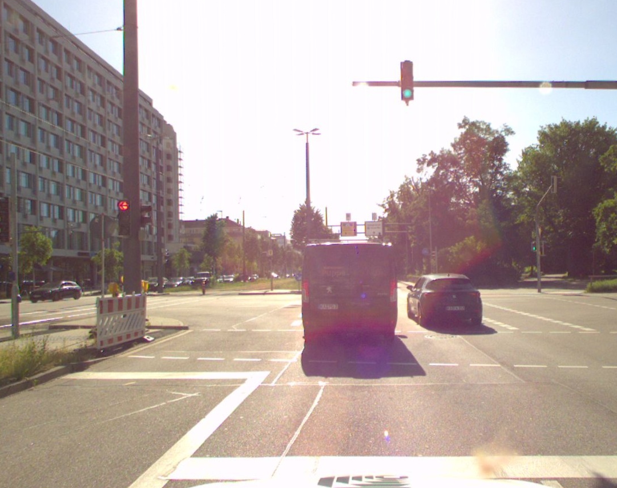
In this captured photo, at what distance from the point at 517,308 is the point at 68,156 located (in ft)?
216

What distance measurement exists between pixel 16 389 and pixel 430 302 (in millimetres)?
9950

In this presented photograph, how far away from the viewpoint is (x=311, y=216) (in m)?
48.4

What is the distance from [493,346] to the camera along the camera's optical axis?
1090 cm

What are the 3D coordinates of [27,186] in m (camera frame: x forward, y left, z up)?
(64.26, 30.48, 6.09)

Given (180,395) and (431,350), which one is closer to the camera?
(180,395)

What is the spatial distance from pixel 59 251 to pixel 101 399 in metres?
67.9

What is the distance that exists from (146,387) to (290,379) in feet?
6.54

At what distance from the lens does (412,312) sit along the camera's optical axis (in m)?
17.4

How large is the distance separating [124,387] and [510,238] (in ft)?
174

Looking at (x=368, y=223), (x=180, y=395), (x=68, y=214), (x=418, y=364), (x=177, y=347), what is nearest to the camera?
(x=180, y=395)

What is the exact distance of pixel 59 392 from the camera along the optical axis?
25.0ft

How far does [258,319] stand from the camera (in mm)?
18411

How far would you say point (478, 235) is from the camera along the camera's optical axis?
5012cm

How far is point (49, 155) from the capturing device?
2698 inches

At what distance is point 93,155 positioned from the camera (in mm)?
79433

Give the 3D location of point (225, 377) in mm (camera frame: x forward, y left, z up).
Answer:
(8437, 1213, -1994)

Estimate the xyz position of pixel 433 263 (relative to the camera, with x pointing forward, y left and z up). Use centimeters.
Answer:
(4768, -1117, -166)

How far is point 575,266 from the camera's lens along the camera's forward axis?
214 feet

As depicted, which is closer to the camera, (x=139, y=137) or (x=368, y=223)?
(x=139, y=137)

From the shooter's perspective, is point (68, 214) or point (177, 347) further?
point (68, 214)

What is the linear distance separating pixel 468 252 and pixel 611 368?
38.7 m

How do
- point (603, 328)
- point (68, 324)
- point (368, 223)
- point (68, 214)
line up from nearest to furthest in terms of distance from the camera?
point (603, 328), point (68, 324), point (368, 223), point (68, 214)
